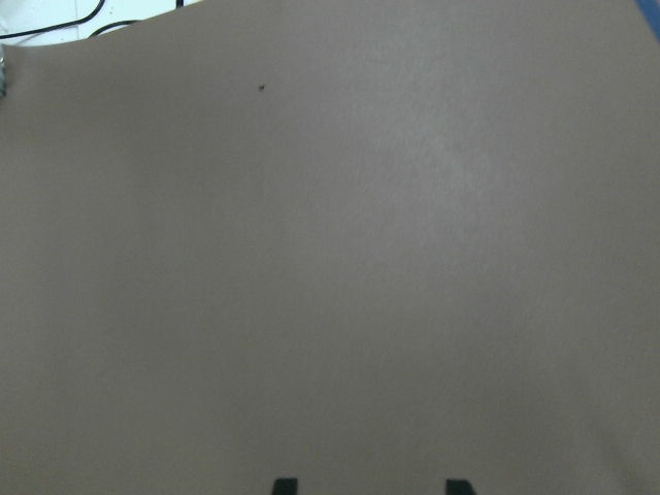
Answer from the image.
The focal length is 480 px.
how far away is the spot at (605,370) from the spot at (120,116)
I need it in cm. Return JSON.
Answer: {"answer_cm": 28.8}
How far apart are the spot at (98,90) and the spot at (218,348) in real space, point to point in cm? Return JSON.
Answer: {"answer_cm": 18.1}
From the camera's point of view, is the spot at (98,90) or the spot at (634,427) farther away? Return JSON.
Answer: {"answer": "spot at (98,90)"}
